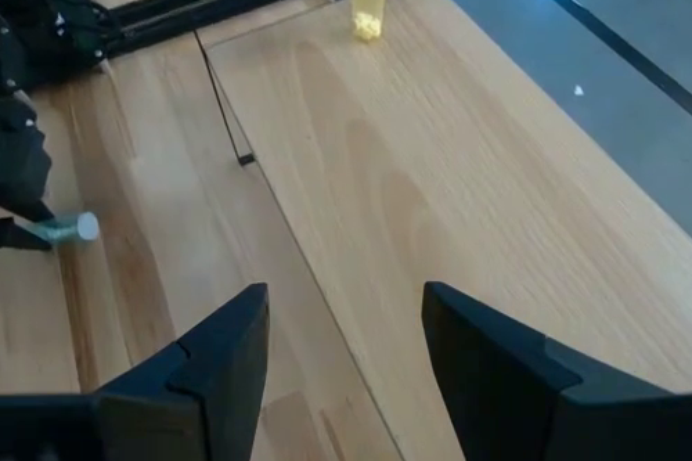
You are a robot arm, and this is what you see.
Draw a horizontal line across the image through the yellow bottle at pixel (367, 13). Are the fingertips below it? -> yes
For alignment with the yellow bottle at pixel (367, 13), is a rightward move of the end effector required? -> yes
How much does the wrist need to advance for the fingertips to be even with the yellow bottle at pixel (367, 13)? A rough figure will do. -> 10 in
